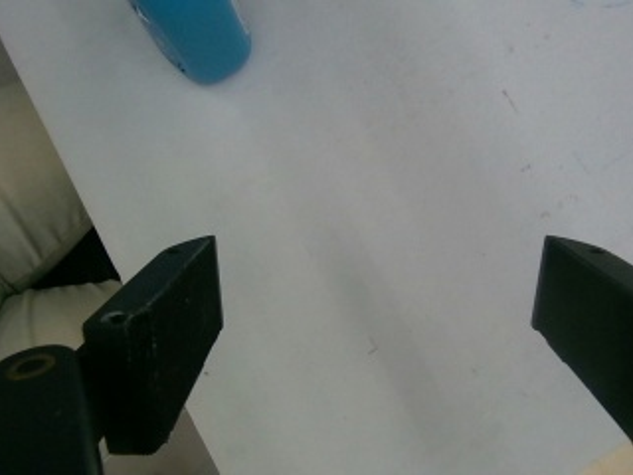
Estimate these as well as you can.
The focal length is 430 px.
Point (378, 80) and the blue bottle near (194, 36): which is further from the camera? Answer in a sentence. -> Between point (378, 80) and the blue bottle near (194, 36), the object deeper in the scene is point (378, 80).
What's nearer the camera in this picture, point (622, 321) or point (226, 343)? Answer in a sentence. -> Of the two, point (622, 321) and point (226, 343), the one nearest the camera is point (622, 321).
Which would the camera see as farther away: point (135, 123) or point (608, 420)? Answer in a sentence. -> Ranking point (135, 123) and point (608, 420) by depth, the farther comes out as point (135, 123).
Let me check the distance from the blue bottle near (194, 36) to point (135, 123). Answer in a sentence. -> Going straight from the blue bottle near (194, 36) to point (135, 123) covers 2.8 inches.
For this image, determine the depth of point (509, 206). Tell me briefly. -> Point (509, 206) appears at a camera distance of 9.0 inches.
